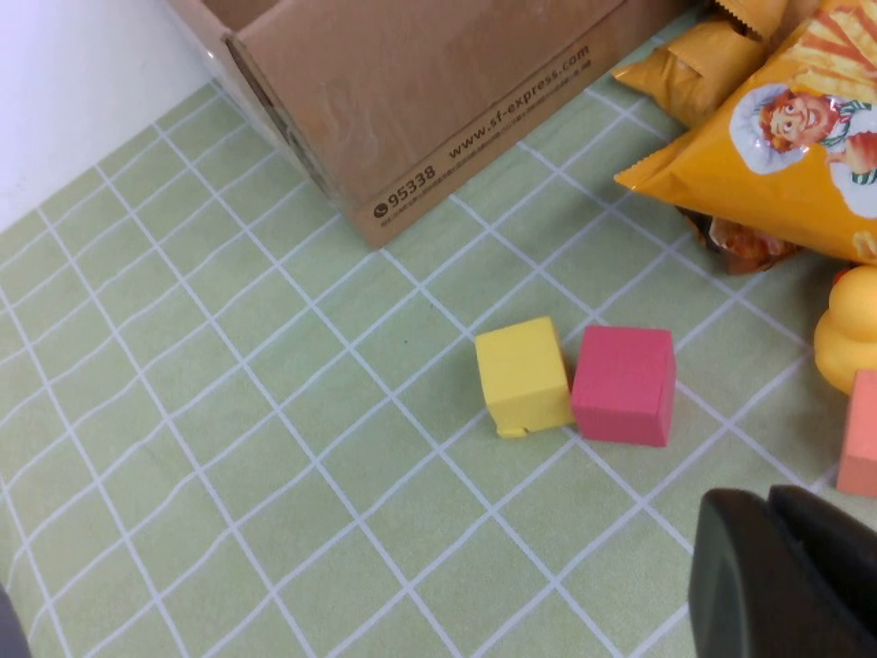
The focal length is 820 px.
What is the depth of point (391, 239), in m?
0.452
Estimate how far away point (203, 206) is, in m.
0.519
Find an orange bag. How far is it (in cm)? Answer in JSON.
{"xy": [781, 161], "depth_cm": 31.3}
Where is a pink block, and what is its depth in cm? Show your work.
Location: (625, 373)
Edge pixels: (617, 442), (630, 327)
Size in the image = √((630 − 617)² + (442 − 327)²) = 116 px
Physical size ≈ 5.0 cm
Depth = focal length × physical size / size in the image = 820 × 5.0 / 116 = 35.3 cm
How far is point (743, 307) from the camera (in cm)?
36.9
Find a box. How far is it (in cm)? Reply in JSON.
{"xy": [391, 99], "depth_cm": 38.2}
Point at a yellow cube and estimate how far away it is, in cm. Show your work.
Location: (525, 383)
Edge pixels: (511, 326), (536, 429)
Size in the image = √((536 − 511)² + (429 − 326)²) = 106 px
Physical size ≈ 4.7 cm
Depth = focal length × physical size / size in the image = 820 × 4.7 / 106 = 36.4 cm
